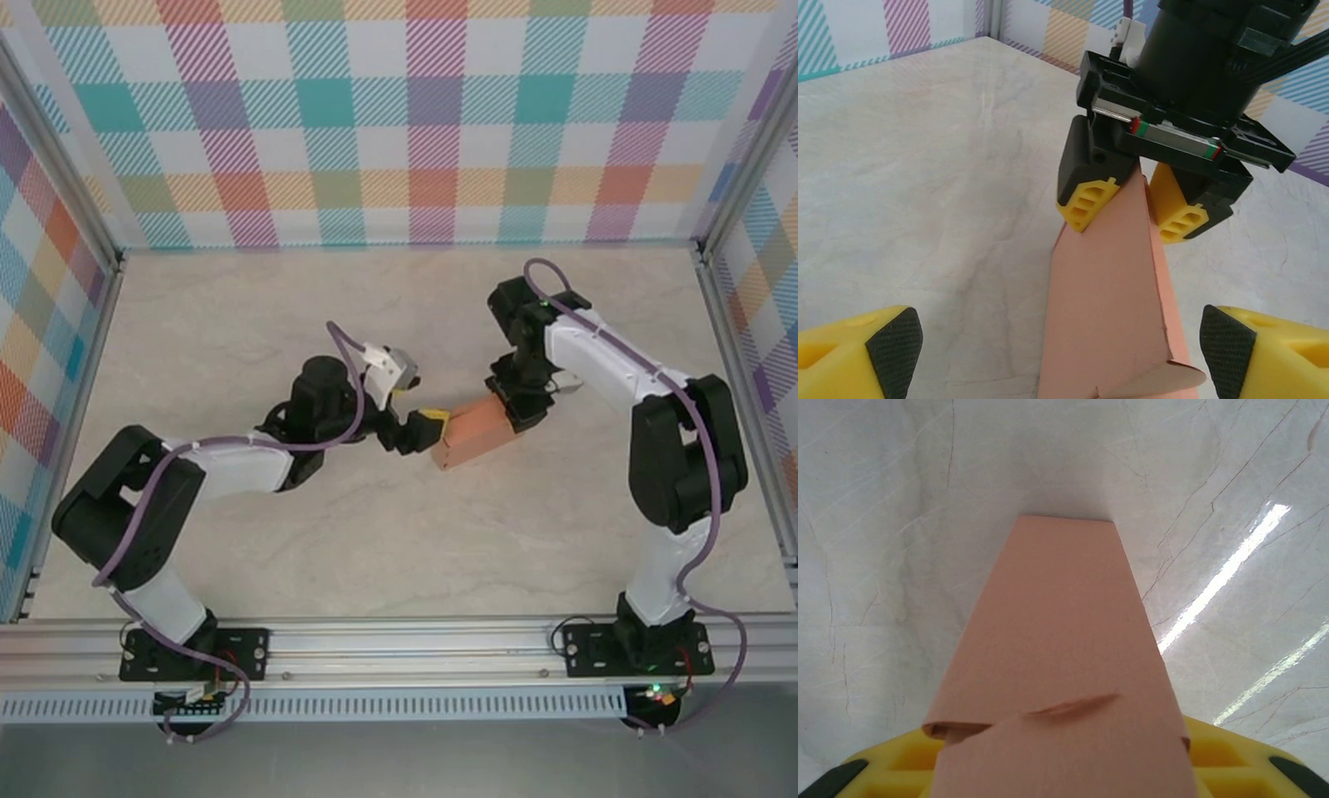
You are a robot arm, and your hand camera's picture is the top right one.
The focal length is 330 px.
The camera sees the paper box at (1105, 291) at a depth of 146 mm.
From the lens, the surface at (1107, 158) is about 153 mm away.
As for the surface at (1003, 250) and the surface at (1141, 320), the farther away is the surface at (1003, 250).
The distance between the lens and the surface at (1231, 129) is 145 mm.
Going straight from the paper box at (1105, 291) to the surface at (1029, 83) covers 460 mm.
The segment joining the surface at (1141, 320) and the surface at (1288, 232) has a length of 374 mm.
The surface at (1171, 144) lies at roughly 143 mm from the camera.
